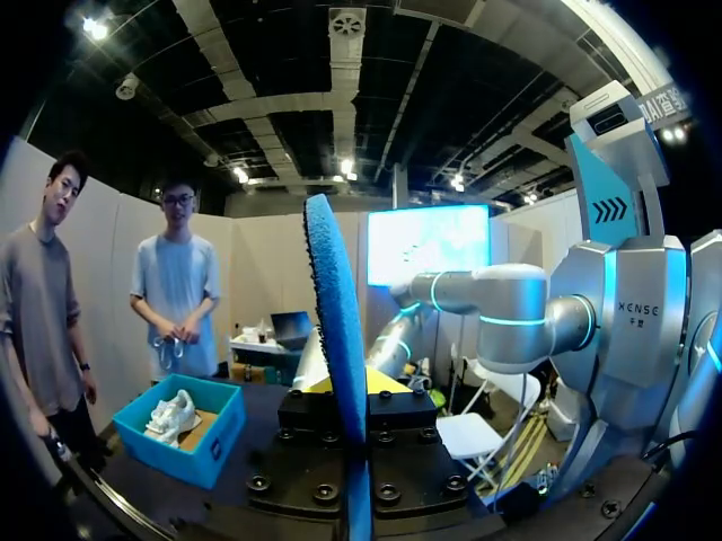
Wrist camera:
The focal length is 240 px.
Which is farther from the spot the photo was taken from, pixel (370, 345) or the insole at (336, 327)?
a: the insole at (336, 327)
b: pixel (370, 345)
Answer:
b
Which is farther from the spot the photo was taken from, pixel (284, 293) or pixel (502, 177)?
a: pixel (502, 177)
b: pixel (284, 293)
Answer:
a
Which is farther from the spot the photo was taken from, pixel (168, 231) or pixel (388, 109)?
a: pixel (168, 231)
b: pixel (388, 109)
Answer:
b
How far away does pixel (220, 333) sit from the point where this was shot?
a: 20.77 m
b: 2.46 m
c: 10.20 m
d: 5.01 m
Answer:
b
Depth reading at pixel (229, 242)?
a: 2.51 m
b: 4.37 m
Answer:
a
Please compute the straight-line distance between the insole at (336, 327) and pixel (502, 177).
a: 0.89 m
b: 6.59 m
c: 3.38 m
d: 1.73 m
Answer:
b
